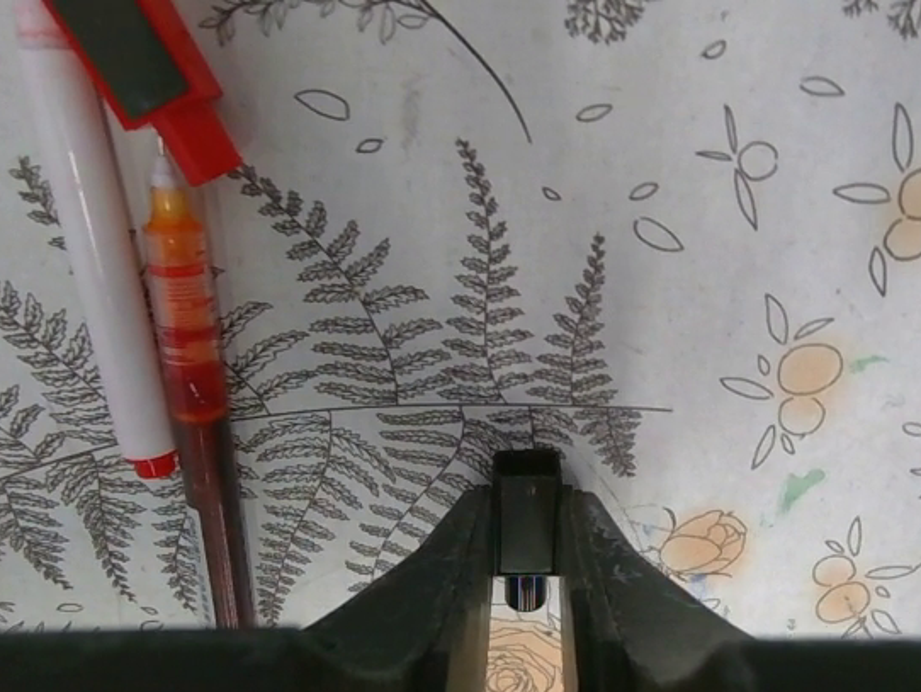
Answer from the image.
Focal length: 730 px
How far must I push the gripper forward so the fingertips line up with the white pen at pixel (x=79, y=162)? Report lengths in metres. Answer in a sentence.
The forward offset of the white pen at pixel (x=79, y=162) from the gripper's fingertips along the gripper's pointing direction is 0.020 m.
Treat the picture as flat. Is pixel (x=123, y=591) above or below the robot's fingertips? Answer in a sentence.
Pixel (x=123, y=591) appears below the robot's fingertips in the picture.
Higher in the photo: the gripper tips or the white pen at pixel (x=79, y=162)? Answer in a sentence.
The white pen at pixel (x=79, y=162) is higher in the photo.
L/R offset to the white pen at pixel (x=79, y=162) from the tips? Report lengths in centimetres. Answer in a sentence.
For the fingers to line up with the white pen at pixel (x=79, y=162), the hand should shift 7.0 cm to the left.
